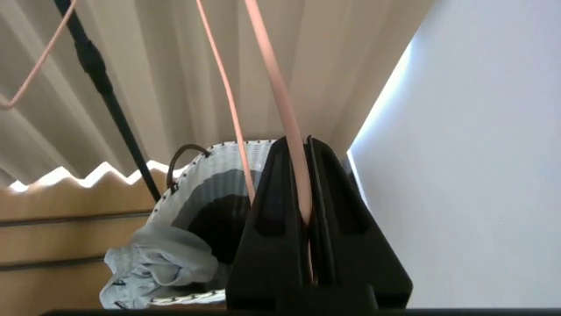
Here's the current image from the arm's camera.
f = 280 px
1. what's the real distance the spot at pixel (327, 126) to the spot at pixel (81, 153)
Approximately 37.0 in.
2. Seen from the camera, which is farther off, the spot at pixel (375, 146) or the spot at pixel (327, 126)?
The spot at pixel (327, 126) lies farther out.
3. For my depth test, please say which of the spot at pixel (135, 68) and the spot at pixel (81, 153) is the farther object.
Looks like the spot at pixel (81, 153).
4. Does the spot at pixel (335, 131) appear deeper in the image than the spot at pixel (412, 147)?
Yes
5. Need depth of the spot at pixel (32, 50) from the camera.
Somewhere near 26.3 in.
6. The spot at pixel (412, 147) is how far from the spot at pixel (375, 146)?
Somewhere around 7.7 in.
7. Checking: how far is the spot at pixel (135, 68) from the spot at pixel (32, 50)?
Looks like 8.7 in.
